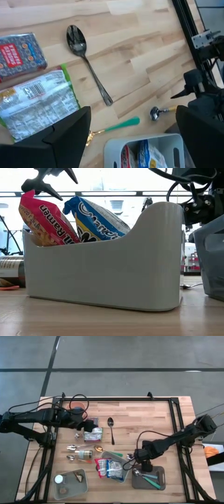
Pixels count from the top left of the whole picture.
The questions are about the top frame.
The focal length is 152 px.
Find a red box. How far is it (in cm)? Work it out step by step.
Location: (11, 55)
Opposite edges: (6, 36), (18, 75)
Size in pixels = √((18 − 6)² + (75 − 36)²) = 41 px
Actual size ≈ 6.5 cm
Distance from the camera = focal length × actual size ÷ size in pixels = 152 × 6.5 ÷ 41 = 24.1 cm
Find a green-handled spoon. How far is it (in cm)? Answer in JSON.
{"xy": [121, 125], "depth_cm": 38.7}
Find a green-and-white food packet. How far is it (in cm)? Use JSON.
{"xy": [32, 105], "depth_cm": 25.1}
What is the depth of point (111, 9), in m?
0.425
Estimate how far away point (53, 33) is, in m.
0.327
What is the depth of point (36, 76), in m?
0.296
